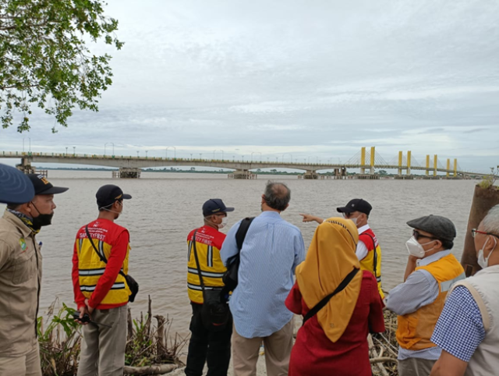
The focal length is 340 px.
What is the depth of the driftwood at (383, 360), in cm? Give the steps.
Opposite edges: (369, 360), (397, 359)
Real size ≈ 33.6 cm
Apparent size = √((397 - 369)² + (360 - 359)²) = 28 px
Distance = focal length × real size / apparent size = 340 × 33.6 / 28 = 408.0 cm
